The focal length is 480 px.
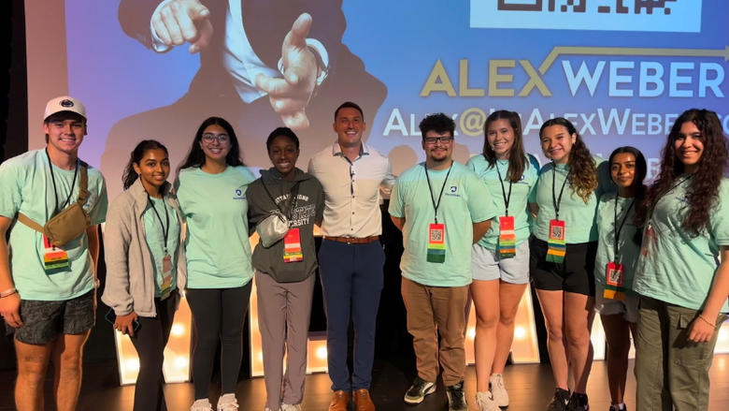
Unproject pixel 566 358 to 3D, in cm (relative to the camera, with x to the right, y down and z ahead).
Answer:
(112, 84, 264)

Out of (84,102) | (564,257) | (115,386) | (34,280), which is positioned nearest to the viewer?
(34,280)

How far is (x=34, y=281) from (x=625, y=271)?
105 inches

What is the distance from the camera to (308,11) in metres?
4.02

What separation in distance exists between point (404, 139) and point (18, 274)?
9.86ft

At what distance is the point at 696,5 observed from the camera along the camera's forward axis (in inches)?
171

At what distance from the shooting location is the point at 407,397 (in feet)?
9.30

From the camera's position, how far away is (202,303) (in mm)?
2309

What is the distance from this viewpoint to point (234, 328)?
7.80ft

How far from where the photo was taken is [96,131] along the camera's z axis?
3.94 metres

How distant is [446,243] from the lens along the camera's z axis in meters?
2.50

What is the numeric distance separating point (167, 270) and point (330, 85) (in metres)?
2.44

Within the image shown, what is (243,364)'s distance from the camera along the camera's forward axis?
11.2 ft

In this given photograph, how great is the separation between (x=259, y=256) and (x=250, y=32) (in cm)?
239

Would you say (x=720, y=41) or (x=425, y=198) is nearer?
(x=425, y=198)

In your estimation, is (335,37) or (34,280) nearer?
(34,280)

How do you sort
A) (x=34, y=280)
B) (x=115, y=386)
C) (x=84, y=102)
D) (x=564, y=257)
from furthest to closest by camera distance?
(x=84, y=102) → (x=115, y=386) → (x=564, y=257) → (x=34, y=280)

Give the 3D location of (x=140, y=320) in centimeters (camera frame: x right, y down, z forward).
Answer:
(-98, 50, 209)

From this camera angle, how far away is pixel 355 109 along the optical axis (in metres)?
2.55

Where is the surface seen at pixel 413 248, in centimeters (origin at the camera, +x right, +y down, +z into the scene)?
(26, 23, 256)

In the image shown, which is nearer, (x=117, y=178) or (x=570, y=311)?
(x=570, y=311)

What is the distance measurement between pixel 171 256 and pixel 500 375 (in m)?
1.97

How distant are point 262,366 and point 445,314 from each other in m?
1.42
